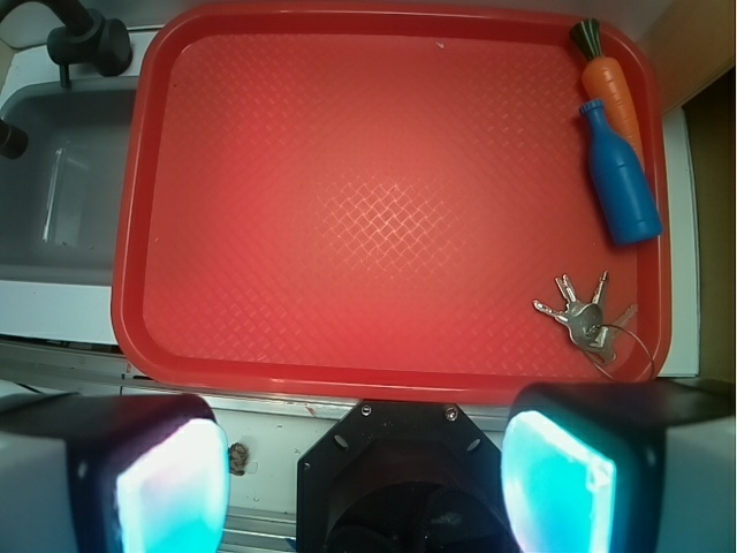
**Question:** Guess how far the surface at (220, 277) is from the lens. (in cm) Answer in a sentence.
**Answer:** It's about 29.5 centimeters away.

**Question:** What's the depth of the surface at (660, 182) in this frame? (in cm) Tell me briefly.
**Answer:** 26.4 centimeters or so.

**Question:** Next, the distance between the blue bottle at pixel (622, 177) and the surface at (503, 92). (in cm) Tell me briefly.
**Answer:** About 11.3 centimeters.

**Question:** Checking: how far is the surface at (74, 81) from the surface at (286, 121)? (in cm) Tell me briefly.
**Answer:** Close to 21.2 centimeters.

**Question:** Would the blue bottle at pixel (622, 177) be farther from the viewpoint than the surface at (286, 121)? Reply YES or NO.
**Answer:** NO

